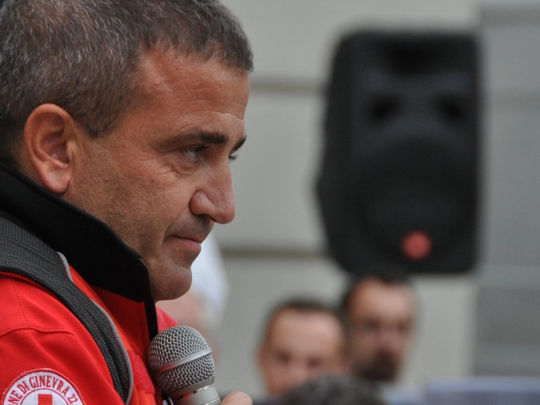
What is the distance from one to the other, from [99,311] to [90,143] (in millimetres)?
287

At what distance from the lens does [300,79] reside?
14.0 metres

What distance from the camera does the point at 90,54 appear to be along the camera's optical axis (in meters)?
3.42

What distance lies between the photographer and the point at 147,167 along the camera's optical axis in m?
3.47

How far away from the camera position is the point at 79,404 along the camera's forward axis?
9.83 ft

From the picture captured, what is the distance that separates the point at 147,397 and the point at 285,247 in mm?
10505

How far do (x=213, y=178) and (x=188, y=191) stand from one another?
0.05 meters

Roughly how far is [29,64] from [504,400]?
25.9 feet

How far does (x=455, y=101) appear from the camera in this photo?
1175 cm

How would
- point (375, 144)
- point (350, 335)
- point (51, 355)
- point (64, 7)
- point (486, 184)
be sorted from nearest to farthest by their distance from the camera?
point (51, 355) < point (64, 7) < point (375, 144) < point (350, 335) < point (486, 184)

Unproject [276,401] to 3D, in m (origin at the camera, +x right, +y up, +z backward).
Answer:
(0.03, -0.81, -10.52)

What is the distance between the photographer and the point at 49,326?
301 centimetres

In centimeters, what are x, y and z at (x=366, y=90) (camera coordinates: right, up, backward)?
(44, 51, -1174)

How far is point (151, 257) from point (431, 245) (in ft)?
25.7

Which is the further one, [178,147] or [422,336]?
[422,336]

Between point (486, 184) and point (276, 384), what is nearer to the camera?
point (276, 384)

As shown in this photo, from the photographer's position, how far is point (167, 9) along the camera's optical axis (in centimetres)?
346

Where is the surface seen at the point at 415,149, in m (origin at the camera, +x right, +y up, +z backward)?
(0.63, 0.23, -11.35)

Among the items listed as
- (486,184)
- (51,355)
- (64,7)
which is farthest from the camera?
(486,184)

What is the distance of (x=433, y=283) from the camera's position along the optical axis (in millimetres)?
14408

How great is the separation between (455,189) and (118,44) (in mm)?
8073

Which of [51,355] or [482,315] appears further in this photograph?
[482,315]

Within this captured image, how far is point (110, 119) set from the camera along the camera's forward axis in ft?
11.2
